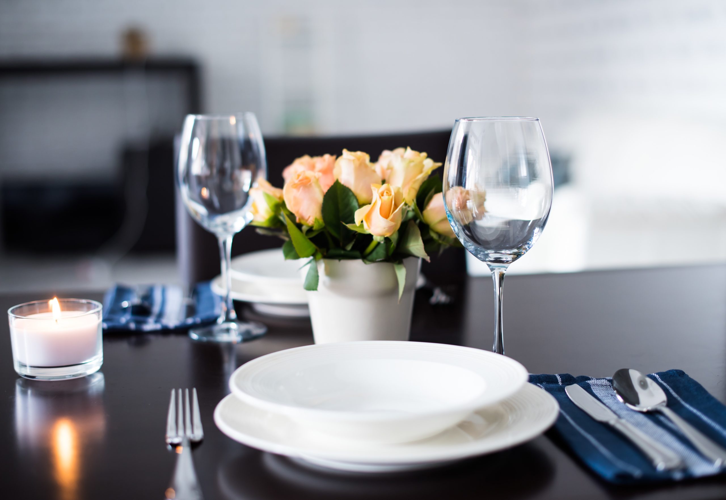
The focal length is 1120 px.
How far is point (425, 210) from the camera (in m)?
1.135
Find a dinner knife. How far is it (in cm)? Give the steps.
Pixel: (626, 429)
Endpoints: (566, 387), (679, 468)
Apparent span = √((679 - 566)² + (468 - 387)²) = 139 px
True span ≈ 11.1 cm
Depth = focal length × true span / apparent span = 1120 × 11.1 / 139 = 89.4 cm
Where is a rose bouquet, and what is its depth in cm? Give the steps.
Pixel: (356, 210)
Endpoints: (251, 210), (443, 210)
Apparent span = 443 - 251 = 192 px
True span ≈ 19.5 cm
Depth = focal length × true span / apparent span = 1120 × 19.5 / 192 = 113.8 cm
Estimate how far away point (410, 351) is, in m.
1.009
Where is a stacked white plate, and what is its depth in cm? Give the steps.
Pixel: (382, 405)
Endpoints: (217, 405), (557, 405)
Apparent span = 557 - 217 = 340 px
True span ≈ 27.7 cm
Depth = focal length × true span / apparent span = 1120 × 27.7 / 340 = 91.2 cm
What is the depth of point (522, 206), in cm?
101.3
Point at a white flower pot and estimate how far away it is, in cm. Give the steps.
Pixel: (362, 302)
Endpoints: (310, 309), (415, 291)
Apparent span = √((415 - 310)² + (309 - 291)²) = 107 px
True span ≈ 11.0 cm
Depth = focal length × true span / apparent span = 1120 × 11.0 / 107 = 115.1 cm
